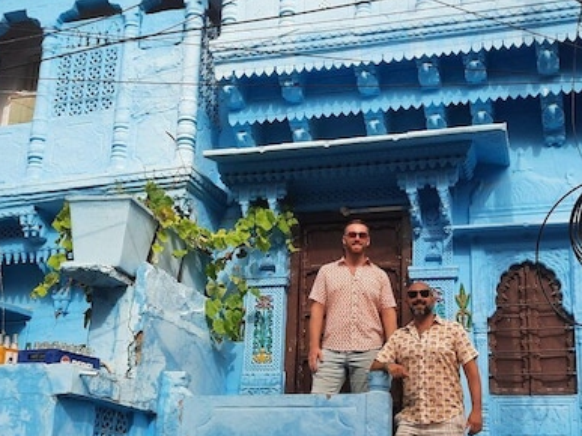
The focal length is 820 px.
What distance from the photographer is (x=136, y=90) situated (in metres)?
8.68

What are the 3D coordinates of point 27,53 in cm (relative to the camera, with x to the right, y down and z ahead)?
(-311, -194, 1001)

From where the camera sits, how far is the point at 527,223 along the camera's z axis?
286 inches

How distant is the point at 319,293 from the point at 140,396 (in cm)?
159

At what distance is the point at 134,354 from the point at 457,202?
131 inches

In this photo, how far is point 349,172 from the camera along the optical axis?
25.4 feet

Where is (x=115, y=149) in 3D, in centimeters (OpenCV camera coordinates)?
(-178, -69, 847)

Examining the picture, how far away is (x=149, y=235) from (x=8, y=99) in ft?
13.3

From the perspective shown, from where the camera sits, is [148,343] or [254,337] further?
[254,337]

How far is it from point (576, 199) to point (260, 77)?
3.18 metres

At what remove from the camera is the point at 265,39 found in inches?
317

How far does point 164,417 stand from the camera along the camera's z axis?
253 inches

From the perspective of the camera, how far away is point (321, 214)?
8225mm

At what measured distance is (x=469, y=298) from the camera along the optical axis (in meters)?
7.37

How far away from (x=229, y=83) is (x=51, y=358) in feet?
11.4

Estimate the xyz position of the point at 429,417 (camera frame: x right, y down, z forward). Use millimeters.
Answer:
(952, 1369, 5527)

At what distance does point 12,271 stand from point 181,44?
3030mm

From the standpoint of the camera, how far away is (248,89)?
27.1ft

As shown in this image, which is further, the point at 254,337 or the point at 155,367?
the point at 254,337

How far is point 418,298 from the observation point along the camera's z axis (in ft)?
19.2

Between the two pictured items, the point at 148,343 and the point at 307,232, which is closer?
the point at 148,343
